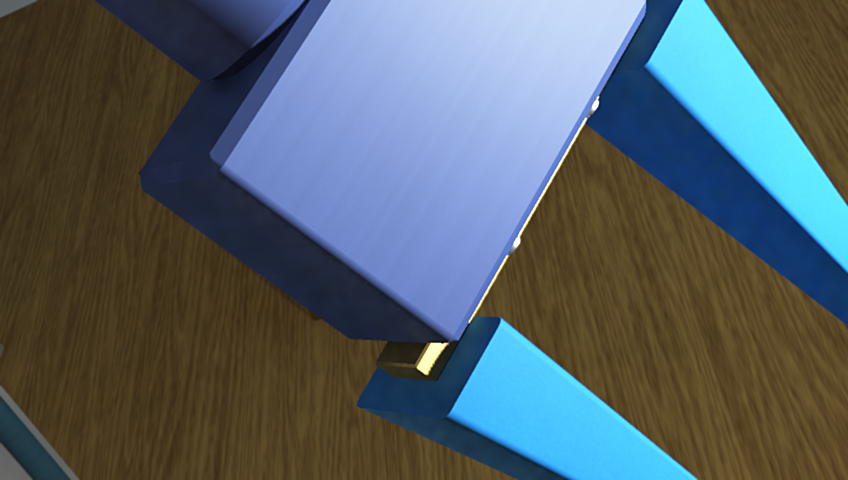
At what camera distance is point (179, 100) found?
369.2cm

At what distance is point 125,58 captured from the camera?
13.204 feet

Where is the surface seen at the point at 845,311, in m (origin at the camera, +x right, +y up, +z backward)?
(0.102, -0.017, -0.367)

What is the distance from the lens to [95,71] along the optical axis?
159.21 inches

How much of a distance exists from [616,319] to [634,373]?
0.135 m

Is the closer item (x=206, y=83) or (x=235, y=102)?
(x=235, y=102)

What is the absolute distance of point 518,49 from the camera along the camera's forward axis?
296 millimetres

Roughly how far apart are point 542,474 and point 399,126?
8.0 cm

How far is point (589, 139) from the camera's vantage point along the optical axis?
2822mm

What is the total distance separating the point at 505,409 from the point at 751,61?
2587mm

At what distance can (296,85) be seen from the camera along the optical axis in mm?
274

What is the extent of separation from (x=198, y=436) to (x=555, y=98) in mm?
2410

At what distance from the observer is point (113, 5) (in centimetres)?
28.1

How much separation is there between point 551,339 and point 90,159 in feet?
5.307

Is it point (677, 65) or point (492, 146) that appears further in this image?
point (677, 65)

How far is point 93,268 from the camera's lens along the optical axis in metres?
3.248

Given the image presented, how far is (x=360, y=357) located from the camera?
2.618 meters

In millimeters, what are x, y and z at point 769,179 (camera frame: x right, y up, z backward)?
(76, 13, -333)

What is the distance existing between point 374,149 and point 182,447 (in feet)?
7.954

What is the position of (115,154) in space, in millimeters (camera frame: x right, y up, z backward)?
(-736, 204, -3617)

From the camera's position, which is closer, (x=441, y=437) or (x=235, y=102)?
(x=235, y=102)
